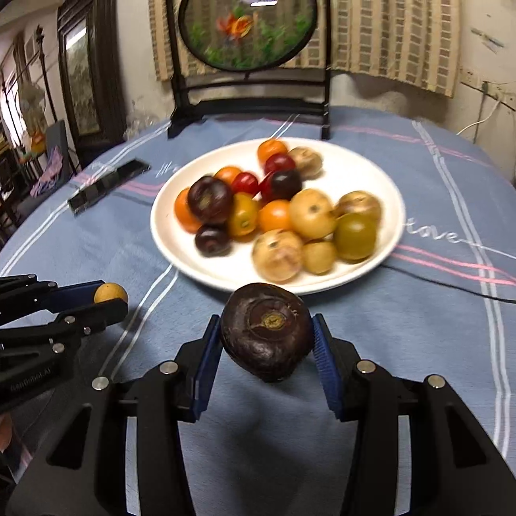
If your gaze crosses the photo side to side and lands on the dark purple fruit at <211, 239> later than the small yellow fruit at <109, 291>, which edge is it heading toward, right or left?
1) left
2) right
2)
If a visual-servo error is the dark purple fruit at <211, 239>'s pixel position minus the small yellow fruit at <109, 291>'s, does the x part of that error point left or right?
1) right
2) left
1)
